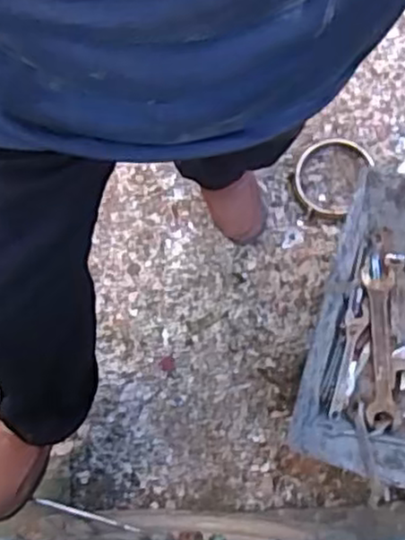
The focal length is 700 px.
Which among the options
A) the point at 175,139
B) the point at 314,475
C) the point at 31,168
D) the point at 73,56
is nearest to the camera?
the point at 73,56

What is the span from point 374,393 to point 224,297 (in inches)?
11.68

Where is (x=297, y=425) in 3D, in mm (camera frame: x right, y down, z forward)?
(145, 240, 1072)

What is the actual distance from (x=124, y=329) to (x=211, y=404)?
7.76 inches

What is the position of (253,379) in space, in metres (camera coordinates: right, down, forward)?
(0.085, 0.184, 1.174)

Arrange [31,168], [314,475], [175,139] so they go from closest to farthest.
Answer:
1. [175,139]
2. [31,168]
3. [314,475]

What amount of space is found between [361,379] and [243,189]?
1.246 feet

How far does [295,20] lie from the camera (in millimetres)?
318

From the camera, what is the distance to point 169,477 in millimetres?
1129

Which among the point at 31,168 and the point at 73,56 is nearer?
the point at 73,56

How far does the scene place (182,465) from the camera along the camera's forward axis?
1136mm

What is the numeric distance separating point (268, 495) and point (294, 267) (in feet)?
1.26

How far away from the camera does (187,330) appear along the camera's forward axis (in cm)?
119.9

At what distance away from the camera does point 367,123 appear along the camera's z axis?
4.234ft

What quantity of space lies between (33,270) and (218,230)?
0.67m

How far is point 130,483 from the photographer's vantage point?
1135 mm

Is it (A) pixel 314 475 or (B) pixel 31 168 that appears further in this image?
(A) pixel 314 475

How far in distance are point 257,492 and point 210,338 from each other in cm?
26.4

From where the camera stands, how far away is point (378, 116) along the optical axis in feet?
4.23

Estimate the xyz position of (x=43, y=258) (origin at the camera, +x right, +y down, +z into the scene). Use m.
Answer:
(-0.133, -0.009, 0.583)

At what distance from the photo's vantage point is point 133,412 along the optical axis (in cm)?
116.4

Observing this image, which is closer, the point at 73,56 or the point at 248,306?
the point at 73,56

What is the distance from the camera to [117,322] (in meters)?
1.20
